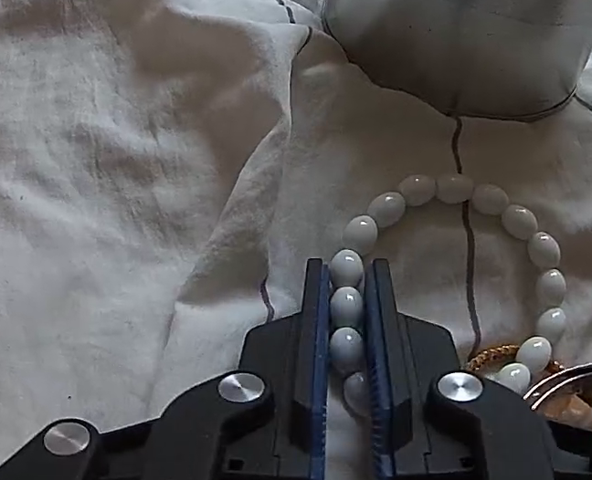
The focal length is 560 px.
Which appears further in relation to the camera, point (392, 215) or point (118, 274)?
point (392, 215)

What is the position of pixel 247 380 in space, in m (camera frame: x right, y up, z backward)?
(-0.008, -0.022, -0.084)

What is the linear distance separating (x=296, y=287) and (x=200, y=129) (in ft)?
0.14

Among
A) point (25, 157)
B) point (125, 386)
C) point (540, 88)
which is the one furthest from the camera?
point (540, 88)

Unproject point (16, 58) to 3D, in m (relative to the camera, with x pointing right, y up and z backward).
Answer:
(-0.080, 0.048, -0.140)

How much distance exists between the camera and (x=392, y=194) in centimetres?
13.9

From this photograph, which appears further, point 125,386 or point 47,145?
point 47,145

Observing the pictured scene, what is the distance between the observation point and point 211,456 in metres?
0.07

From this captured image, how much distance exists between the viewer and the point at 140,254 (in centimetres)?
11.8

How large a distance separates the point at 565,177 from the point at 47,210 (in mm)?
138

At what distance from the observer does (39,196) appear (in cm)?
12.0

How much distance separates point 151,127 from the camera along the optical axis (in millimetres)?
132

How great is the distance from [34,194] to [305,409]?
80mm

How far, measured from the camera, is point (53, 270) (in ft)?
0.37

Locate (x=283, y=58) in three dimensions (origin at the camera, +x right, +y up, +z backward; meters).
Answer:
(-0.003, 0.044, -0.133)

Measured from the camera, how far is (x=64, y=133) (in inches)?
5.08

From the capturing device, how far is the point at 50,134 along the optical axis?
0.13 meters

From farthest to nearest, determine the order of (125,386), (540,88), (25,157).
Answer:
(540,88)
(25,157)
(125,386)

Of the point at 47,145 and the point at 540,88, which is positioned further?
the point at 540,88

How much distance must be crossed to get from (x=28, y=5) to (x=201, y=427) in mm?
134

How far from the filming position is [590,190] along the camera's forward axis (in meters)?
0.15

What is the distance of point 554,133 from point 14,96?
0.16 metres
